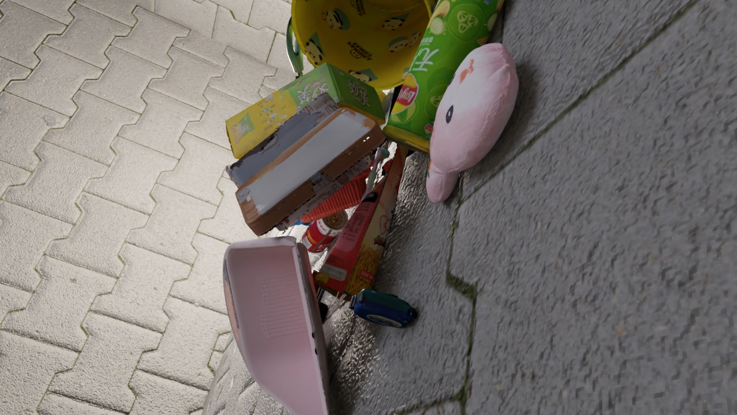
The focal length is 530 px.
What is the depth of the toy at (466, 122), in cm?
49.2
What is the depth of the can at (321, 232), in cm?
98.0
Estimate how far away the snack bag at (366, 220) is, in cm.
67.0
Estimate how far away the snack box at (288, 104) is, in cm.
85.6
